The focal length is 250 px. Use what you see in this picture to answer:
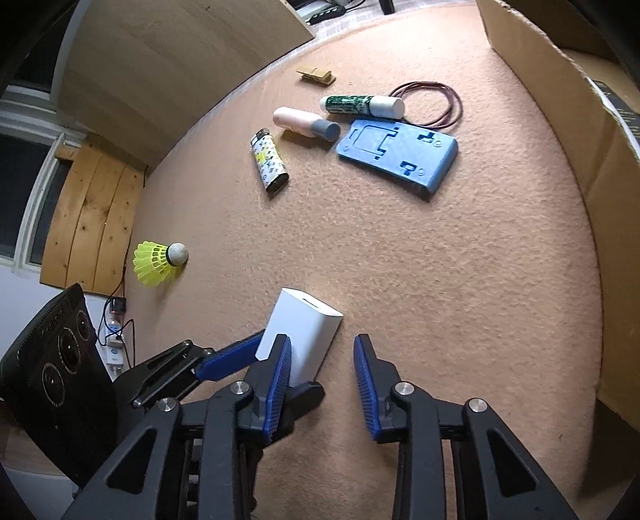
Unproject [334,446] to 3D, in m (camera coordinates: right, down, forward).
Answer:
(0.008, 0.103, 0.126)

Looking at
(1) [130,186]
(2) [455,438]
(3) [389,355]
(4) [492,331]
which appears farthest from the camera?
(1) [130,186]

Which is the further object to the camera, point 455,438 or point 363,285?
point 363,285

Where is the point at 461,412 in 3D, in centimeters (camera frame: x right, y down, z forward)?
(4.9, 4.7, 6.6)

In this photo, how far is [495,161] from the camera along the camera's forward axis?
9.7 centimetres

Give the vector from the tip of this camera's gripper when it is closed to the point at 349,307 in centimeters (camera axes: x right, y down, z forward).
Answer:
(1.5, -2.0, 0.7)

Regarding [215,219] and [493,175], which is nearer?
[493,175]

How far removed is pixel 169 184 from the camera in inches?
15.04

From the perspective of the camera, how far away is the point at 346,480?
11.6 centimetres

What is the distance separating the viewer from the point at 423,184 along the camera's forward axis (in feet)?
0.370

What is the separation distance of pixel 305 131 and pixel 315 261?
0.101 m

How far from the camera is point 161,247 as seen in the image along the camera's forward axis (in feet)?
0.857

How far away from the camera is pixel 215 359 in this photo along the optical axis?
0.138 m

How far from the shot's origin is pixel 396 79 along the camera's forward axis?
5.41 inches

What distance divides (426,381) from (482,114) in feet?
0.513

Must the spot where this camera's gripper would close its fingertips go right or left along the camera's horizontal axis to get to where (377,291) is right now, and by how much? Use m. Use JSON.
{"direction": "right", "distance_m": 0.029}

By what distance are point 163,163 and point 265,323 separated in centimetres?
55.9

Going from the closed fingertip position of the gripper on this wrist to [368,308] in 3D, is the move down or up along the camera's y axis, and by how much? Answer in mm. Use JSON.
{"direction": "up", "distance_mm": 20}

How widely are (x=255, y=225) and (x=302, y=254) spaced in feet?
0.199

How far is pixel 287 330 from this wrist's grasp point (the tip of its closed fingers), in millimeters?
21

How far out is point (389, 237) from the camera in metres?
0.129

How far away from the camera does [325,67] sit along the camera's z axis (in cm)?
18.6

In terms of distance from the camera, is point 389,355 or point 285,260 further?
point 285,260

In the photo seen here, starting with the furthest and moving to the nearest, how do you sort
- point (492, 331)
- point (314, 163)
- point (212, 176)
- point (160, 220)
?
point (160, 220) → point (212, 176) → point (314, 163) → point (492, 331)

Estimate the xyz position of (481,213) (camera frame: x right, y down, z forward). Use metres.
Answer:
(0.079, -0.032, 0.101)

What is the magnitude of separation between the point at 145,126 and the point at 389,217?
58.4 cm

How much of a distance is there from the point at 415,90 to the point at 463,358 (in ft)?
0.566
